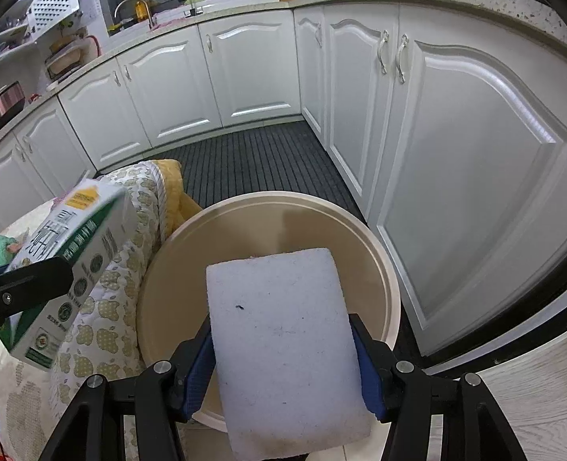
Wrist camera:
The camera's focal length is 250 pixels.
**Question:** Is point column 288, row 205 nearer to the camera than point column 95, row 147, or the other way round?
**Answer:** point column 288, row 205

**Question:** Estimate the distance from the camera to point column 173, row 149. Answer in millimetres. Roughly is fine. Say it as you would aloud.
**Answer:** one thousand three hundred forty-five millimetres

**Question:** Find the distance between point column 349, row 78 and the camera. Answer in millimetres. Roughly is fine. Say it as you would aloud.
**Answer:** six hundred nineteen millimetres

**Question:** Which object has the greater depth, point column 452, row 289 or point column 340, row 152?
**Answer:** point column 340, row 152

**Question:** Could you estimate how far point column 388, row 286 is from the camera (millimetres)? Roughly is fine. Say it as you would aloud.
**Answer:** two hundred seventeen millimetres

